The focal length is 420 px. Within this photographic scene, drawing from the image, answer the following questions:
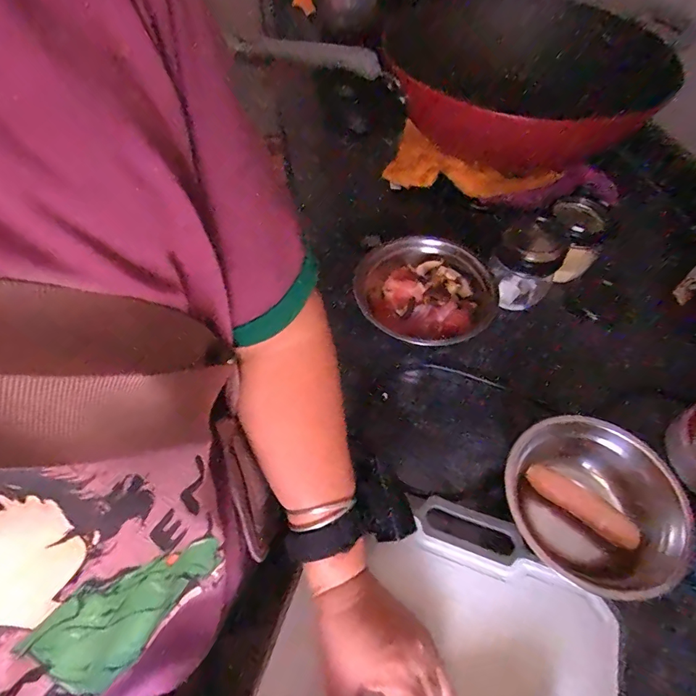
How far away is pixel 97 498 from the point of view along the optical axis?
0.468ft

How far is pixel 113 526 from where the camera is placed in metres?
0.149

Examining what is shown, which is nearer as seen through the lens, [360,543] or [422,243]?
[360,543]

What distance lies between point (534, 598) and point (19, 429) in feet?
1.252

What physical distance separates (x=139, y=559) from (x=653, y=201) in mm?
547

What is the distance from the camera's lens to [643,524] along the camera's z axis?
0.360m

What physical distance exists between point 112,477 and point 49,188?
0.093 metres

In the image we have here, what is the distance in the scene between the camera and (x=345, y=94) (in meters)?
0.581

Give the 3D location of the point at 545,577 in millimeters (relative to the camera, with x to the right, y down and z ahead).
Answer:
(165, 193, 356)

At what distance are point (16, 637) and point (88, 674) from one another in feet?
0.212

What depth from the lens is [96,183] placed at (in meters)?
0.126

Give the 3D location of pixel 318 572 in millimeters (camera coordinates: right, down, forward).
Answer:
(-22, 167, 316)

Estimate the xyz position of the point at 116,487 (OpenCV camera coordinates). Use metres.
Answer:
(-0.080, 0.049, 0.148)

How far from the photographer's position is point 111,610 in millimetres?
172

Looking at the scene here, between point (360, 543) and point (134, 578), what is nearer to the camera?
point (134, 578)

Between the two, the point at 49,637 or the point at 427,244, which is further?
the point at 427,244

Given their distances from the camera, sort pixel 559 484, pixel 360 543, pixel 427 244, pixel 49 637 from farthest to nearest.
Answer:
pixel 427 244, pixel 559 484, pixel 360 543, pixel 49 637

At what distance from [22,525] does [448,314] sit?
16.83 inches

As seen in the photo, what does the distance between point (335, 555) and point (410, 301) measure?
0.983 feet

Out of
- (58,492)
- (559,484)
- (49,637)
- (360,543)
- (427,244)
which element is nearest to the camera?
(58,492)

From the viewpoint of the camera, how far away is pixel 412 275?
1.750 ft

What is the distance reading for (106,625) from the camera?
0.175m

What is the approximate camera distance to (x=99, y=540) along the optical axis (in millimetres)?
146
